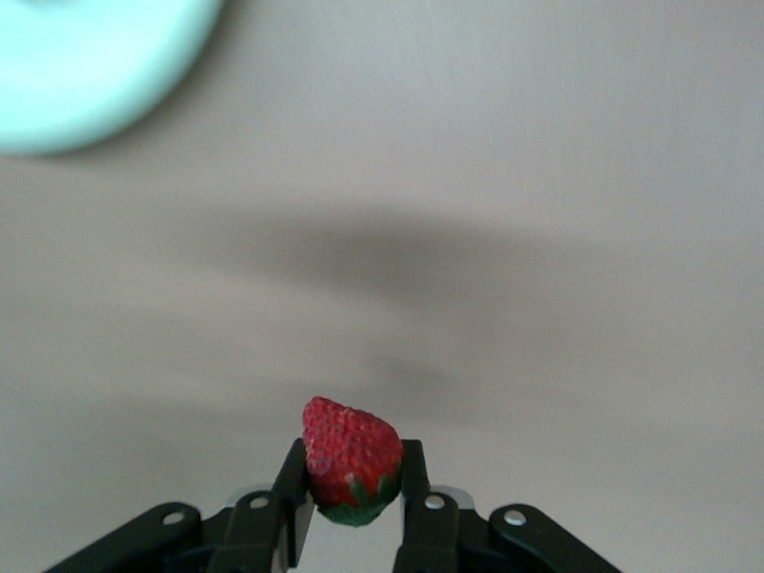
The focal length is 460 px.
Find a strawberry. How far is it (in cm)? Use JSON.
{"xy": [353, 450], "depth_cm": 13.3}
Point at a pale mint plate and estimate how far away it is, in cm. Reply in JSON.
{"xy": [86, 65], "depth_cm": 17.9}
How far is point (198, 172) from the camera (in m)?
0.204
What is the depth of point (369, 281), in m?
0.220
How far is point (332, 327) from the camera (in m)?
0.228
